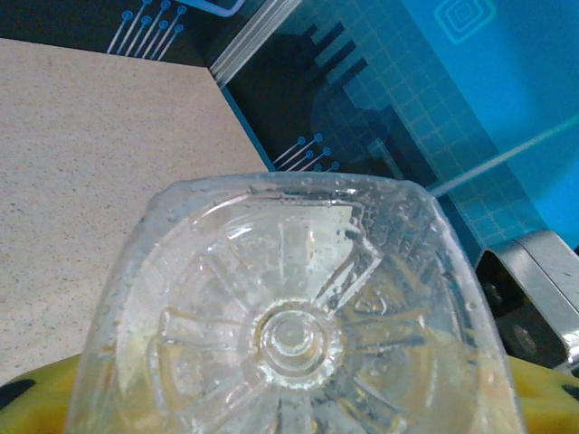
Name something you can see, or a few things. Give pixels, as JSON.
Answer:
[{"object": "clear bottle", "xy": [289, 334]}]

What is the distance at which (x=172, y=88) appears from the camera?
2.320 ft

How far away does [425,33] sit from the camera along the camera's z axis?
24.40 inches

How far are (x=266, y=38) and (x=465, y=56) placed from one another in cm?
41.4

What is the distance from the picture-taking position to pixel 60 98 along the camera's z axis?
1.685 feet

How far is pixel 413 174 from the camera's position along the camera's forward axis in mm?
690

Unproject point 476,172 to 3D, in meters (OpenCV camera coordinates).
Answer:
(0.338, -0.080, 0.632)

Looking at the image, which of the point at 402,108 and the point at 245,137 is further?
the point at 245,137

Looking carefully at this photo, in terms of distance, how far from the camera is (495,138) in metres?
0.604

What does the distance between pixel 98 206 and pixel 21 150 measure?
11.1 centimetres

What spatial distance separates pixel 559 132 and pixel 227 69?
67.6cm

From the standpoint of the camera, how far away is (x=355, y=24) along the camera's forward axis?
2.221 feet

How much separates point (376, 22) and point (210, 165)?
41.4cm

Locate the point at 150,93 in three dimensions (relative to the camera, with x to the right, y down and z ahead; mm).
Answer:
(-260, -230, 655)

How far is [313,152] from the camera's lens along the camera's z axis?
0.792 m

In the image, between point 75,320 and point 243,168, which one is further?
point 243,168

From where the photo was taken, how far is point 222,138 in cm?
74.5

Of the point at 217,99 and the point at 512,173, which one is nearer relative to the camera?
the point at 512,173
